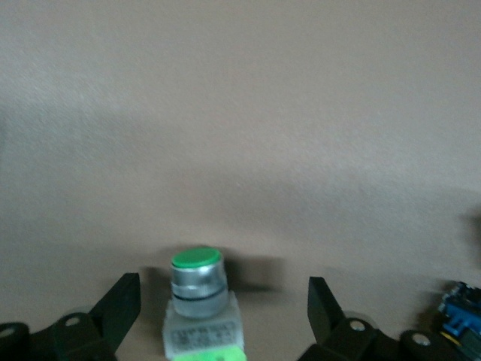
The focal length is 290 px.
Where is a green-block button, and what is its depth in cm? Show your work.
Position in the image: (198, 257)
Opposite edges: (172, 259), (220, 255)
Size in pixels = √((220 - 172)² + (259 - 255)²) = 48 px
Actual size ≈ 2.4 cm
Depth = focal length · actual size / size in pixels = 290 · 2.4 / 48 = 14.5 cm
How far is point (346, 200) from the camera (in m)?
0.168
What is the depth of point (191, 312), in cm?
13.7
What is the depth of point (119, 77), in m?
0.145
